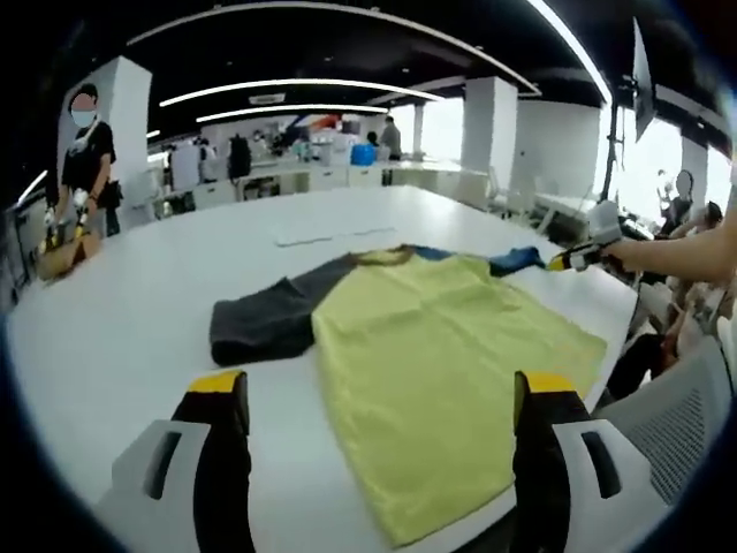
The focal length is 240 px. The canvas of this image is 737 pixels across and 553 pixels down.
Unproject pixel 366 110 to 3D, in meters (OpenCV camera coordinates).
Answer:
(-0.320, -4.334, 5.493)

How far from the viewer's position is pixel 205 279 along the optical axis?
1.241ft

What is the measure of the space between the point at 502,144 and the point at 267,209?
414.1 cm

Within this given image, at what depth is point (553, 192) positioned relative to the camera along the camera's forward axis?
213.8 centimetres

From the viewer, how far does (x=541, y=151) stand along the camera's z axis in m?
3.310

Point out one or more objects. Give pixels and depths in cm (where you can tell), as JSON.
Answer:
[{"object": "person", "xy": [86, 149]}, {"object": "yellow shirt", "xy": [438, 346], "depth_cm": 26.9}, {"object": "white table", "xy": [138, 300]}, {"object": "grey mesh chair", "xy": [679, 425]}]

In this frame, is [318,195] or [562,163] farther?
[562,163]

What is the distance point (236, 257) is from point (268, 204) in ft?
1.580

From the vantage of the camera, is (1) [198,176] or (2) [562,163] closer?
(1) [198,176]

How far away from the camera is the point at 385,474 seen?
14.4 cm

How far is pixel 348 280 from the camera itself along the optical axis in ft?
1.267

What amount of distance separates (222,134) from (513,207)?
251.93 inches

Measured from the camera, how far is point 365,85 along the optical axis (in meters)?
4.160

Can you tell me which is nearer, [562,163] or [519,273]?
[519,273]

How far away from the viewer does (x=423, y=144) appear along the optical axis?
17.468 ft

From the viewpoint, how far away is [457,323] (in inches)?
11.87

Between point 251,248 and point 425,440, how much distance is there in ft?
1.657

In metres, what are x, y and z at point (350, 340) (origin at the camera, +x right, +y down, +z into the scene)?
(-0.032, 0.078, 0.273)
